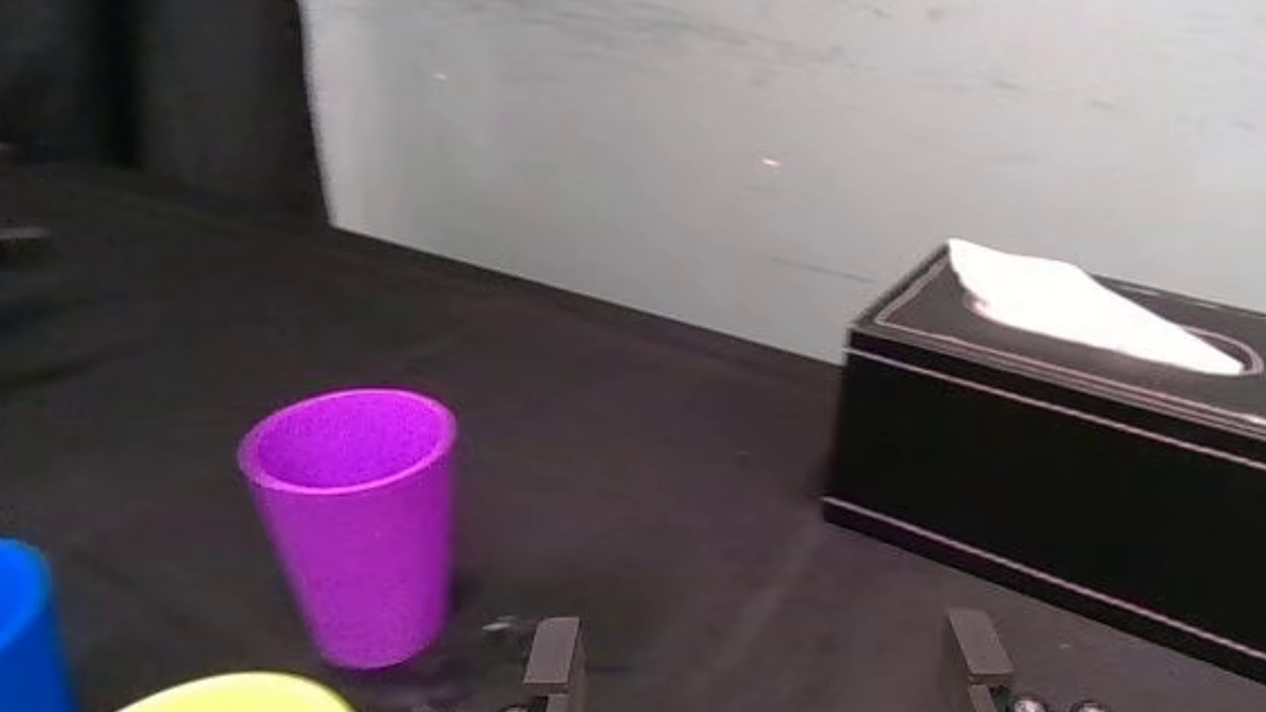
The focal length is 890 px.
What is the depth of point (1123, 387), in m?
0.314
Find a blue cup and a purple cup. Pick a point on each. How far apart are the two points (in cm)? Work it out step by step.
Blue cup: at (28, 708), depth ≈ 21.4 cm
Purple cup: at (346, 468), depth ≈ 32.2 cm
Gap across the image ≈ 5.9 cm
Depth gap = 32.2 − 21.4 = 10.8 cm
Total distance = √(gap across the image² + depth gap²) = √(5.9² + 10.8²) = 12.3 cm
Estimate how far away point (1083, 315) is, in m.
0.349
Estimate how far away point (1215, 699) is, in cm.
31.1
